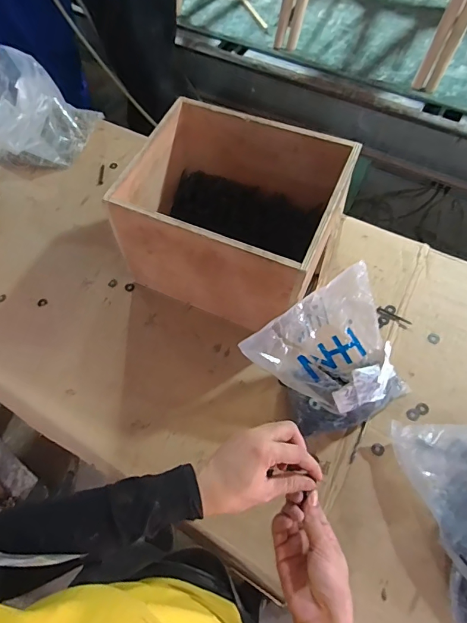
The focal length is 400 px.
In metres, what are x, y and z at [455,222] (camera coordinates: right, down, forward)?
(0.927, -0.376, 1.781)

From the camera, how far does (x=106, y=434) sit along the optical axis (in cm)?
65.7

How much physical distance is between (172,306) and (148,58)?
0.80 meters

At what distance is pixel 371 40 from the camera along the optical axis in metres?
1.42

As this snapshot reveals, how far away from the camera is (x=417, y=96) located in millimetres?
1295

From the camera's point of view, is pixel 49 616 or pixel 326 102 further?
pixel 326 102

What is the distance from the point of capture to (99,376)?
0.70 meters

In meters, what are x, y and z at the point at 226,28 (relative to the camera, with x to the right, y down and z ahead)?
(-0.029, -0.997, 1.408)

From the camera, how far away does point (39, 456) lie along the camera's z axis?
53.82 inches

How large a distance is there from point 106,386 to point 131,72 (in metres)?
0.94

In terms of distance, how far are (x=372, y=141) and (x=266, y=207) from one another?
0.78 meters

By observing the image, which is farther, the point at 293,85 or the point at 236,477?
the point at 293,85

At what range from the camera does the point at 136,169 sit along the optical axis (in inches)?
24.76

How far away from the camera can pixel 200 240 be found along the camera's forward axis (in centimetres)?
57.6

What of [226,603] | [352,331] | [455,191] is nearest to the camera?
[226,603]

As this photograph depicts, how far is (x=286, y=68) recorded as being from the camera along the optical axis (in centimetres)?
133.0

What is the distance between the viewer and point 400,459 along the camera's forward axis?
61.9 centimetres

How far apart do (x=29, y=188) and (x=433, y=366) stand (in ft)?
3.00

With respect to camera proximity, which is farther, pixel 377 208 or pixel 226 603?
pixel 377 208

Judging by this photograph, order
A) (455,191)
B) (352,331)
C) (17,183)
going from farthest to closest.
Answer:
(455,191)
(17,183)
(352,331)

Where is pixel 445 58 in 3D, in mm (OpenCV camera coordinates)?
(614, -738, 1224)

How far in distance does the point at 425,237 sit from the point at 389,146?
58.3 centimetres

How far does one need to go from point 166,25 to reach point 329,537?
129.2cm
